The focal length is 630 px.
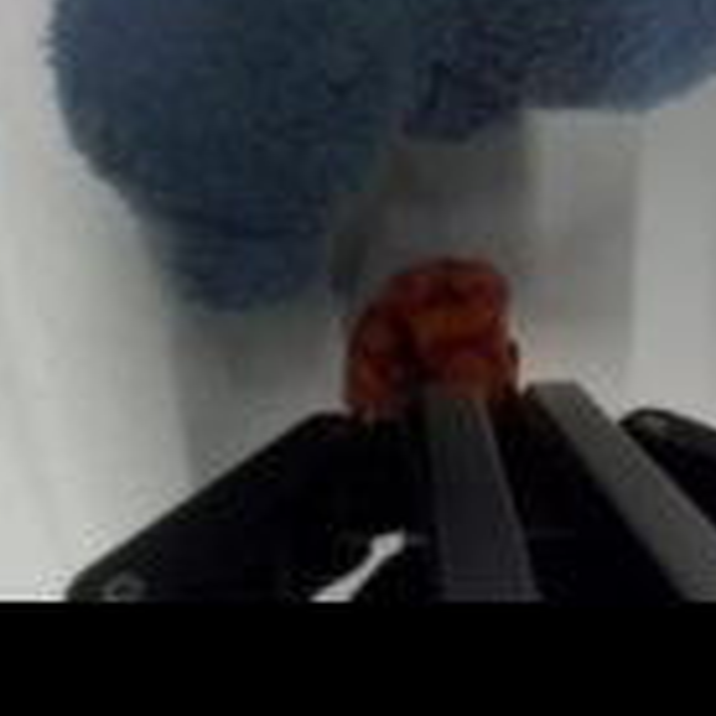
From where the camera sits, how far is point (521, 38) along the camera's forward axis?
0.110 meters

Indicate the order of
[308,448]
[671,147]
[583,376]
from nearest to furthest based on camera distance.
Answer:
[308,448], [671,147], [583,376]

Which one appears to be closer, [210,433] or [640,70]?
[640,70]

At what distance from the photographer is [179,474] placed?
0.196m

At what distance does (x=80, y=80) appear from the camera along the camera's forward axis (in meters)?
0.089

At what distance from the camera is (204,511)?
3.67 inches

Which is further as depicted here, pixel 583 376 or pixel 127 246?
pixel 583 376

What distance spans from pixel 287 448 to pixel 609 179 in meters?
0.120

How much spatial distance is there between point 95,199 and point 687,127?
0.159 metres

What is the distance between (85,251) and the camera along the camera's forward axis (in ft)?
0.549

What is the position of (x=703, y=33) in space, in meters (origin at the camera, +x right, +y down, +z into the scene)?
(0.065, -0.061, 0.114)

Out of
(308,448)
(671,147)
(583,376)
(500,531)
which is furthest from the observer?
(583,376)

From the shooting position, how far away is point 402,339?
0.145m

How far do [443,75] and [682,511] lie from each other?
0.268 ft

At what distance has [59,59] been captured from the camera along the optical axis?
3.54 inches

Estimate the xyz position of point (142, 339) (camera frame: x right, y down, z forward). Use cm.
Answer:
(-6.2, -0.5, 17.8)

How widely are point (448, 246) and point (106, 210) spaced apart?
94 millimetres

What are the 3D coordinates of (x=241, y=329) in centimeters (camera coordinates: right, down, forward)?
(-3.4, -0.8, 17.9)

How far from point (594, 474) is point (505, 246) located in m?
0.094

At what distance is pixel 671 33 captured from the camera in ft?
0.370

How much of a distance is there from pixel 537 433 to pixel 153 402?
119 millimetres

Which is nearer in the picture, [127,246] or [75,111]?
[75,111]

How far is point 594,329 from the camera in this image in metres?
0.186
